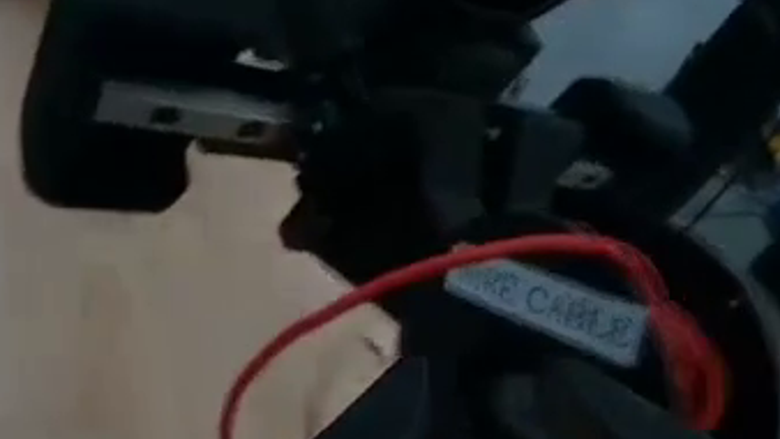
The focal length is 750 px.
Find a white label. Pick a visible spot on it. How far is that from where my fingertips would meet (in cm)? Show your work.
Where the fingertips would meet: at (490, 386), depth: about 10.9 cm
White label: at (587, 320), depth: about 13.8 cm
Forward = object depth - fingertip depth = 13.8 - 10.9 = 2.9 cm
Right of the fingertips: about 2.1 cm
Down from the fingertips: about -0.7 cm
Total distance = sqrt(forward^2 + right^2 + down^2) = sqrt(2.9^2 + 2.1^2 + (-0.7)^2) = 3.6 cm
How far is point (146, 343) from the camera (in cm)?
46.2
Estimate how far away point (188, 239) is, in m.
0.522
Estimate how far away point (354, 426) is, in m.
0.080
